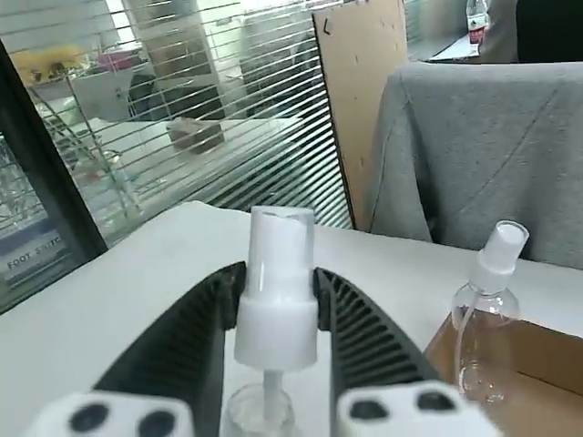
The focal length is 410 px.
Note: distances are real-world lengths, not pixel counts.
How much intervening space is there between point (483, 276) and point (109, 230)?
0.604 m

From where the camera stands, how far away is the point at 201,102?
0.765 metres

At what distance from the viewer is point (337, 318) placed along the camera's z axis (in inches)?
4.12

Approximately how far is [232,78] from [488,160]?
563mm

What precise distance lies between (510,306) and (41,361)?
46.1 cm

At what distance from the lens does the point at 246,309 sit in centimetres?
12.0

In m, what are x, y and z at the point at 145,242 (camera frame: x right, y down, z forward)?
(-0.237, 0.036, 0.629)

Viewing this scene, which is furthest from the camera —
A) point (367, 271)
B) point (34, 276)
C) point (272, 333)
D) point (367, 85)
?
point (367, 85)

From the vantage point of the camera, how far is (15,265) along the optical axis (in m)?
0.574

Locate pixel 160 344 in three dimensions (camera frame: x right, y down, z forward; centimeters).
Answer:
(-3.1, 2.8, 9.2)

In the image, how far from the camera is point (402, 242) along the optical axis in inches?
19.36

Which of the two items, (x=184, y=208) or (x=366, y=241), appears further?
(x=184, y=208)

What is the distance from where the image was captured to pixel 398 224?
493 mm

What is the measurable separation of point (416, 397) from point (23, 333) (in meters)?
0.558

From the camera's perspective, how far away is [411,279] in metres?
0.433

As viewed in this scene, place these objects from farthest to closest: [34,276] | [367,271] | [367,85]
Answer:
[367,85] → [34,276] → [367,271]

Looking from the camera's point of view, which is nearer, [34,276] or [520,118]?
[520,118]

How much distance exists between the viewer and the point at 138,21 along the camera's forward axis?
64.1cm

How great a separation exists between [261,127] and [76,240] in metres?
0.430

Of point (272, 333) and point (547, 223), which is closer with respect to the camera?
point (272, 333)

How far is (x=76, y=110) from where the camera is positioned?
60.1 cm

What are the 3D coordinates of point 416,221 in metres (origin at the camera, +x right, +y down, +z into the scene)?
(0.135, 0.003, 0.476)

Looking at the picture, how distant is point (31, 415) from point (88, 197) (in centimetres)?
34.7
